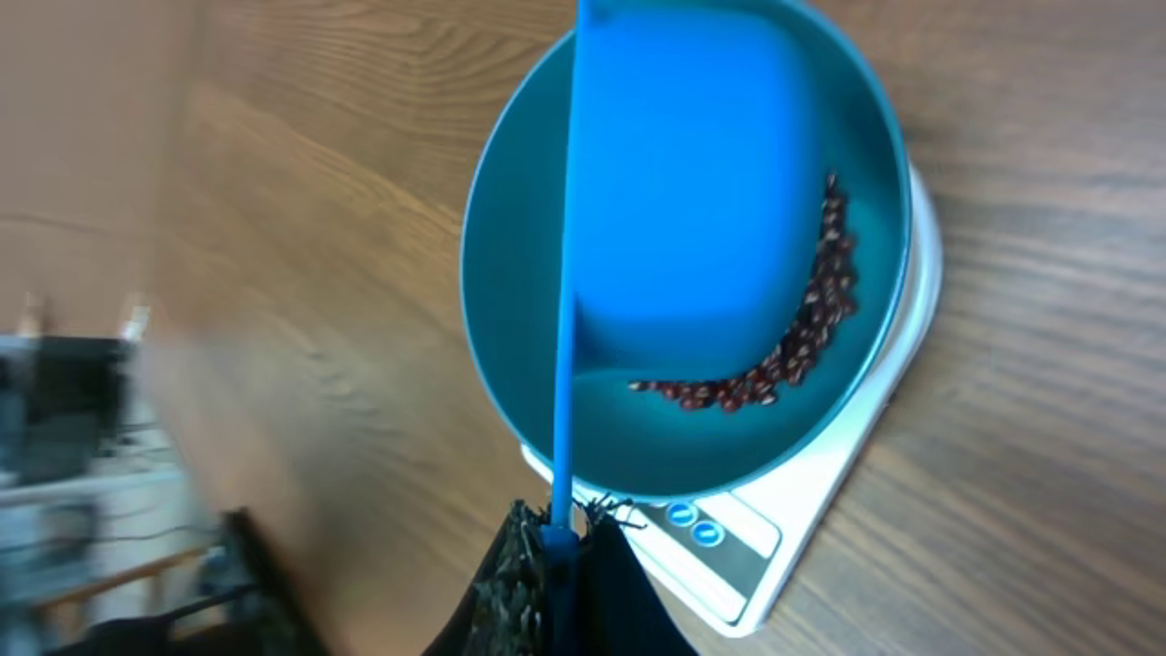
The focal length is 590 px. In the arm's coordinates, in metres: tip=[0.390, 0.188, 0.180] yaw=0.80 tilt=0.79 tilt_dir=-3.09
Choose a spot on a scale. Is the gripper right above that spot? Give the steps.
Scale: pixel (718, 543)
Where the gripper would land: (762, 471)
Error right in the image ≈ -0.050 m
Error up in the image ≈ -0.047 m
Image right, in the arm's axes = (cos(yaw), sin(yaw)) = (cos(0.80), sin(0.80)) = (0.697, 0.717)
Image up, in the arm's axes = (-sin(yaw), cos(yaw)) = (-0.717, 0.697)
Move = error right × image right + error up × image up = -0.050 × (0.697, 0.717) + (-0.047) × (-0.717, 0.697) = (-0.001, -0.069) m
Goal = tip + move = (0.390, 0.188) + (-0.001, -0.069) = (0.389, 0.119) m
Distance to move = √((-0.001)² + (-0.069)²) = 0.069 m
Lined up (within 0.02 m)? 0.069 ≥ 0.02, so no
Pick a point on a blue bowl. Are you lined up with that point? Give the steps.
Blue bowl: pixel (658, 452)
Where the gripper would land: (762, 471)
Error right in the image ≈ -0.051 m
Error up in the image ≈ -0.002 m
Image right, in the arm's axes = (cos(yaw), sin(yaw)) = (cos(0.80), sin(0.80)) = (0.697, 0.717)
Image up, in the arm's axes = (-sin(yaw), cos(yaw)) = (-0.717, 0.697)
Move = error right × image right + error up × image up = -0.051 × (0.697, 0.717) + (-0.002) × (-0.717, 0.697) = (-0.034, -0.038) m
Goal = tip + move = (0.390, 0.188) + (-0.034, -0.038) = (0.356, 0.150) m
Distance to move = √((-0.034)² + (-0.038)²) = 0.051 m
Lined up (within 0.02 m)? 0.051 ≥ 0.02, so no
